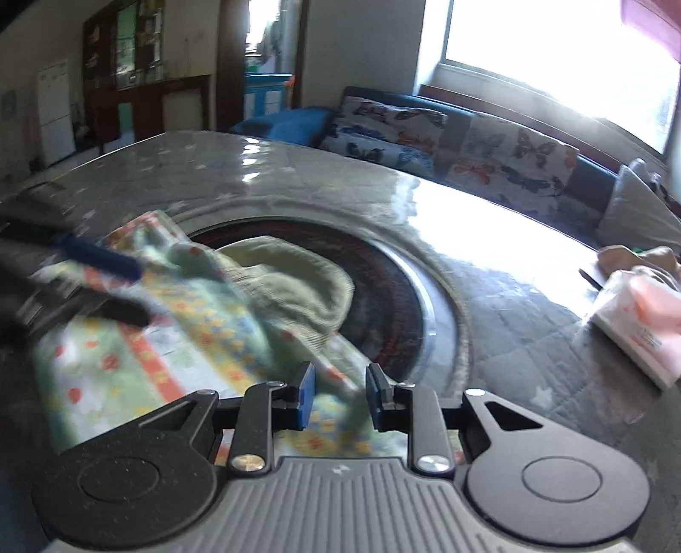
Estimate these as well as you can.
point (252,348) depth value: 6.8 inches
deeper object, point (333,212) vs point (243,436): Point (333,212)
more distant of point (506,182) / point (424,431): Point (506,182)
closest between point (273,209) and point (158,105): Point (273,209)
